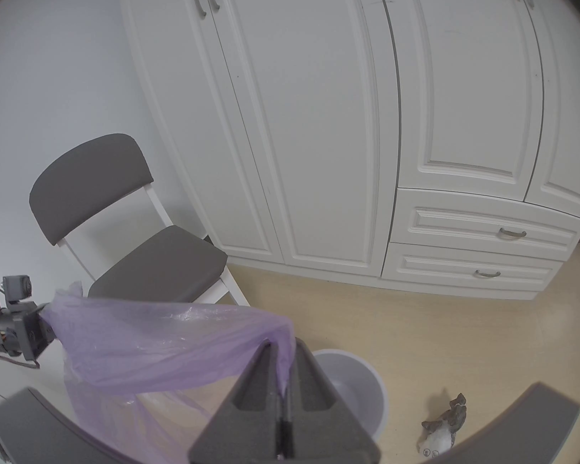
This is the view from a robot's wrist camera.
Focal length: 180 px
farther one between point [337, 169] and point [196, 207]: Point [196, 207].
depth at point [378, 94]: 33.2 cm.
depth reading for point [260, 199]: 63.2 cm.
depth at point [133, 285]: 32.9 cm.
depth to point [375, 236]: 56.4 cm.
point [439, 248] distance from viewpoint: 49.1 cm.
